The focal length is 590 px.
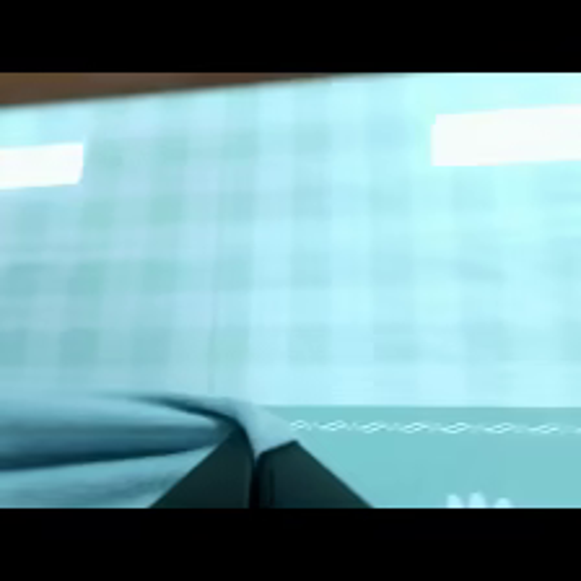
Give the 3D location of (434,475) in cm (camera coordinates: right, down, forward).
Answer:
(15.7, 13.2, 51.4)

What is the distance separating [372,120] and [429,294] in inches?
8.38

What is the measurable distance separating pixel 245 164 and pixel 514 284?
0.309 m

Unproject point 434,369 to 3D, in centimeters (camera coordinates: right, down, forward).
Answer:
(16.9, 4.3, 55.0)

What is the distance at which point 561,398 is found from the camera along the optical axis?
525 mm

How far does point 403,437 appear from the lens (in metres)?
0.531

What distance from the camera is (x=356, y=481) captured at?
526 mm

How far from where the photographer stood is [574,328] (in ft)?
1.787

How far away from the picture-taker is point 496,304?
564mm

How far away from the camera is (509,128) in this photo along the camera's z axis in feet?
2.047

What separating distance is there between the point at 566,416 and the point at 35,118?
26.42 inches

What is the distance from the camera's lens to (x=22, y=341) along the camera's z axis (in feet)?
2.089

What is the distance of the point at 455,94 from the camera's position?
0.647 m

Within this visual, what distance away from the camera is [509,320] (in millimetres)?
557

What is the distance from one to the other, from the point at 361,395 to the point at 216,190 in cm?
27.9

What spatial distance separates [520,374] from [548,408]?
1.44 inches

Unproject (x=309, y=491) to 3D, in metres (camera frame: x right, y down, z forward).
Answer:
(0.013, 0.039, 0.139)

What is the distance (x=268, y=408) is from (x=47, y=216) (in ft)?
1.131
